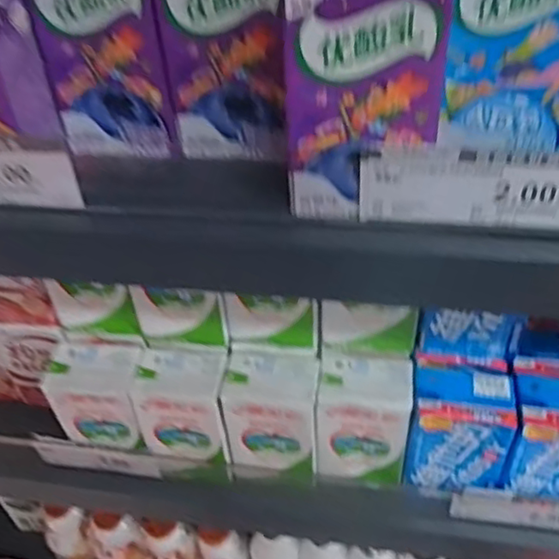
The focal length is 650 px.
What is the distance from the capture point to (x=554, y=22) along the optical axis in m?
0.276

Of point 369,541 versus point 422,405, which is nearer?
point 422,405

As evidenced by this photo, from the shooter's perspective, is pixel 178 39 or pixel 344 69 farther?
pixel 178 39

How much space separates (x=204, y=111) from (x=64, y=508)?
527 millimetres

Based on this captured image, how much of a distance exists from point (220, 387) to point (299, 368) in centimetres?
5.6

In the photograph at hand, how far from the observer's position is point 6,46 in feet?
0.955

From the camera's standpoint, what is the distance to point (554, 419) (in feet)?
1.365

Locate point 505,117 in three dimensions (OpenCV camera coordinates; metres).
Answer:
(0.107, -0.077, 0.307)

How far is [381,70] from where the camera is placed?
0.837ft

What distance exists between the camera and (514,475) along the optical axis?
0.454m

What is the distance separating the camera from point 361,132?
27.4 cm

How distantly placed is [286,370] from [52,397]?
171mm

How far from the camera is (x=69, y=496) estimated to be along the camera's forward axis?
0.670 m

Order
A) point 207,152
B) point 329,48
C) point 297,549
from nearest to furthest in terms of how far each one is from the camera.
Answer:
point 329,48, point 207,152, point 297,549

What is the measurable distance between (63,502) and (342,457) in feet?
1.161

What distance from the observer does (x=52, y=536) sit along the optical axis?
722mm

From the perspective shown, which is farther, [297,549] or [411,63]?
[297,549]

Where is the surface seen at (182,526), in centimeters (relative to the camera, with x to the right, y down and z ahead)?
(-10.2, 25.8, 67.6)

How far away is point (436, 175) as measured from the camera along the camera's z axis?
0.909 feet

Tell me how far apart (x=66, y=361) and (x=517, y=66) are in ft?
1.182

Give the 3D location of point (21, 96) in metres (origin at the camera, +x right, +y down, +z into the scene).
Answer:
(-0.124, -0.088, 0.307)

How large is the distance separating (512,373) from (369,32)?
0.283 meters

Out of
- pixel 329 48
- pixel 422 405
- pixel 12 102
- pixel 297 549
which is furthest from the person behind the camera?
pixel 297 549
